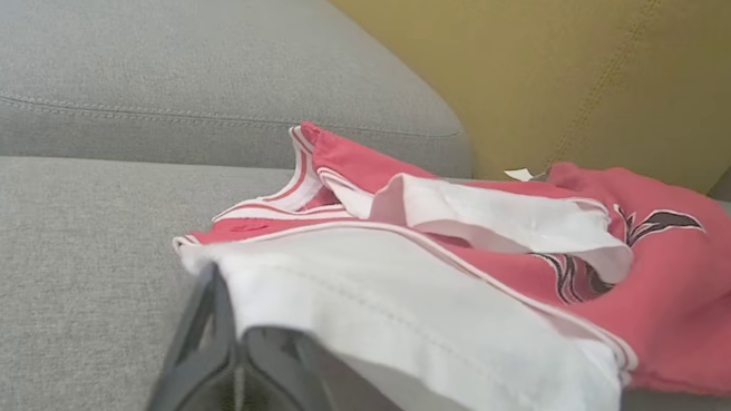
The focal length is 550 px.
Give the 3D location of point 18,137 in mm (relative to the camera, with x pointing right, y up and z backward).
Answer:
(-278, 57, -395)

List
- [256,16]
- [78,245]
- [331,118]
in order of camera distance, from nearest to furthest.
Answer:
[78,245] → [331,118] → [256,16]

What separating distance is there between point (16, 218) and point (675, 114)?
646 millimetres

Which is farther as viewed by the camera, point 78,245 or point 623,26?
point 623,26

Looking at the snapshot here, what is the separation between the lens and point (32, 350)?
0.555ft

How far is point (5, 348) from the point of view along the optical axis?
0.543 feet

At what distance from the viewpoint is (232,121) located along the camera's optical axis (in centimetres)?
49.2

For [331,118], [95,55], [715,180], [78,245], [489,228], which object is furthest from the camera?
[715,180]

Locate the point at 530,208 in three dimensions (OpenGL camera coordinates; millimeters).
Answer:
(76, -2, -282)

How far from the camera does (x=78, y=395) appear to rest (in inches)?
6.36

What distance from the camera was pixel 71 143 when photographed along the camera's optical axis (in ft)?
1.36

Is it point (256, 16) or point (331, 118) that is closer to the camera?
point (331, 118)

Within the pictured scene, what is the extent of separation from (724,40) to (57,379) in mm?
668

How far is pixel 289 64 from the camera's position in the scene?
0.58m

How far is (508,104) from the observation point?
0.68 m

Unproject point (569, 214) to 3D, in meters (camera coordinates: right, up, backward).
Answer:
(0.096, -0.005, -0.290)

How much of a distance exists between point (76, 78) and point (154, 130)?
8.0cm

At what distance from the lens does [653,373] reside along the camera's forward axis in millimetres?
243

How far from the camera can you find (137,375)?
17.7 centimetres

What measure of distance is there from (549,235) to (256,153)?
301mm

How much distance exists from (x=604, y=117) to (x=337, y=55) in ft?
0.94

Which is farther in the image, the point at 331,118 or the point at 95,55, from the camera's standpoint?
the point at 331,118

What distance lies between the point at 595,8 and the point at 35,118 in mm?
539
